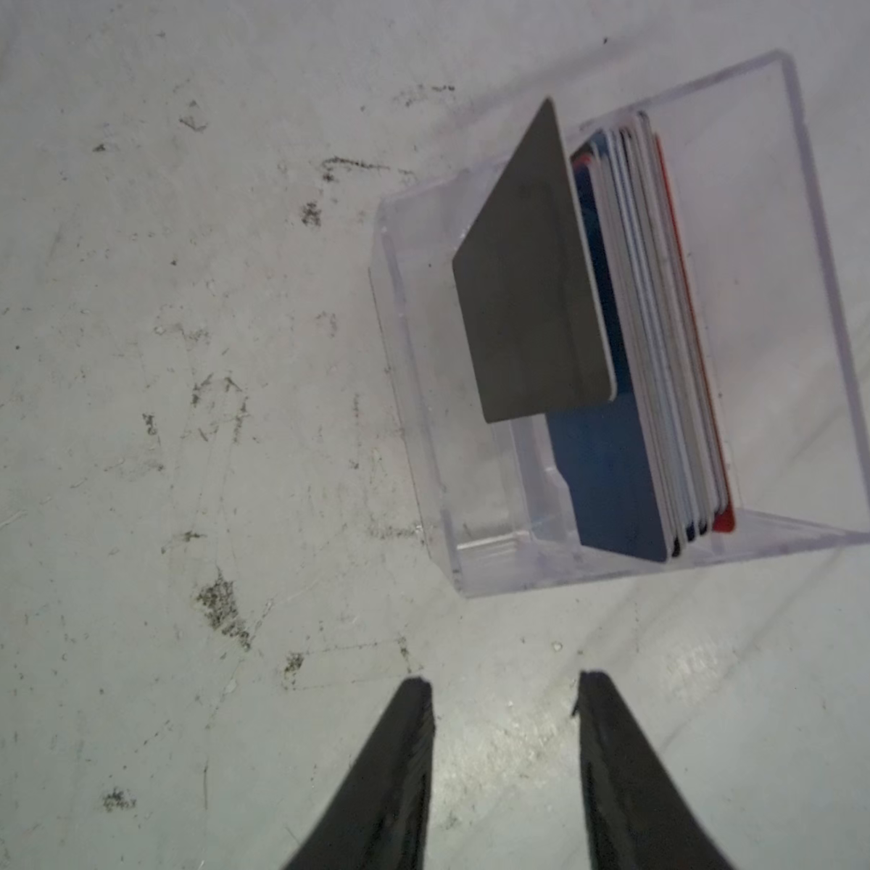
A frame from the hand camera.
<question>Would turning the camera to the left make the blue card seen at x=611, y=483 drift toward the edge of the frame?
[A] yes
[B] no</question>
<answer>[A]</answer>
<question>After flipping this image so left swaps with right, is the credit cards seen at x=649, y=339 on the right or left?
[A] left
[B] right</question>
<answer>[A]</answer>
